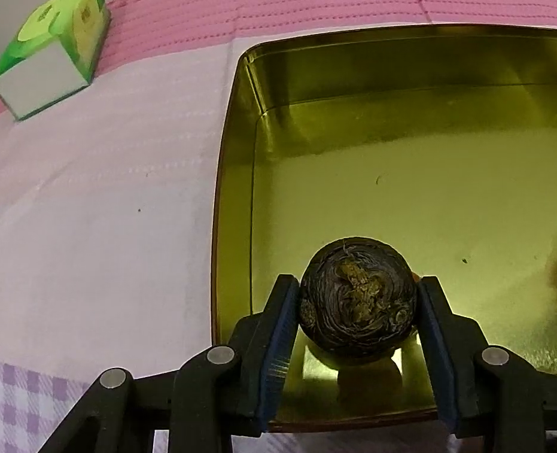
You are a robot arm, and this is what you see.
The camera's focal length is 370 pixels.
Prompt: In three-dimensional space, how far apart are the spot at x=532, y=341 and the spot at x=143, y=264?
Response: About 19.3cm apart.

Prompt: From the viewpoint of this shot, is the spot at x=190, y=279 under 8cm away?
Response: No.

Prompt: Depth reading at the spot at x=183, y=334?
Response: Its depth is about 16.8cm.

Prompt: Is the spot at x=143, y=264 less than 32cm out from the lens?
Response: Yes.

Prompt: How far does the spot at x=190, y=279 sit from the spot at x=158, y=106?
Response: Just about 13.5cm.

